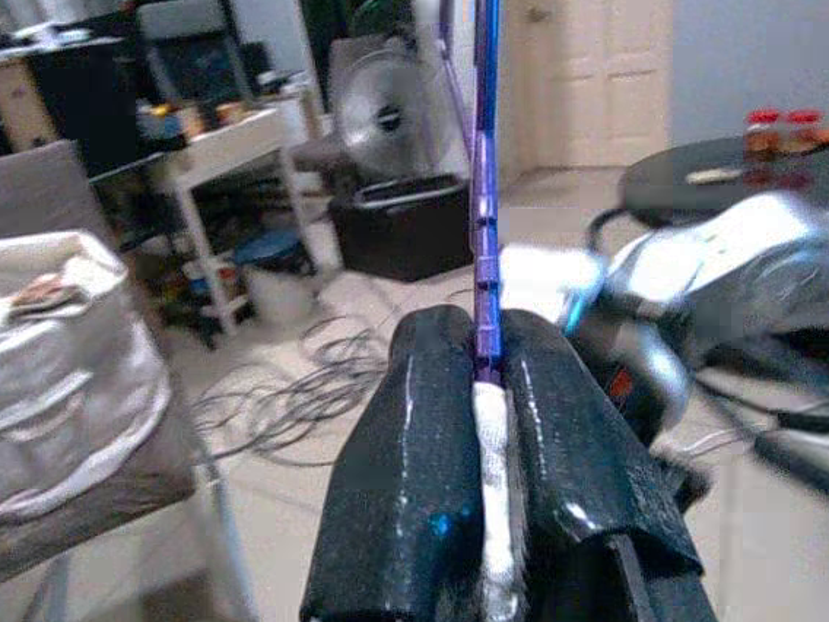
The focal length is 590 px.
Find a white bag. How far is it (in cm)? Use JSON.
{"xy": [60, 389], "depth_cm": 83.0}
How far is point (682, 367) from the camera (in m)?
0.26
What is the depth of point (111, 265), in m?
0.94
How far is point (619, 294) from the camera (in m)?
0.28
